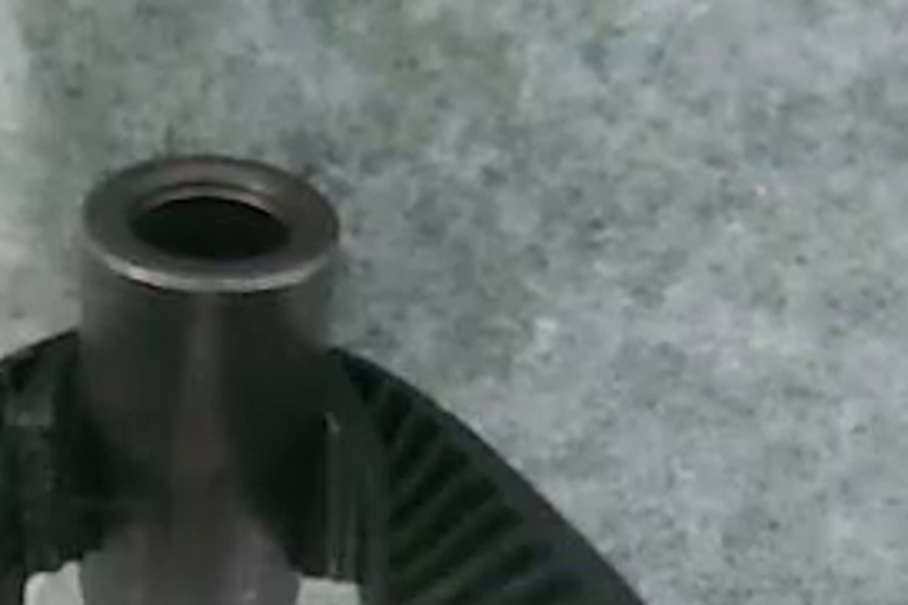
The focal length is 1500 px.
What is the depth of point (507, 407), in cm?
13.2
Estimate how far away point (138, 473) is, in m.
0.113
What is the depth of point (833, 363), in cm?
13.0
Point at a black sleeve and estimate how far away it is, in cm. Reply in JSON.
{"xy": [197, 350], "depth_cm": 10.6}
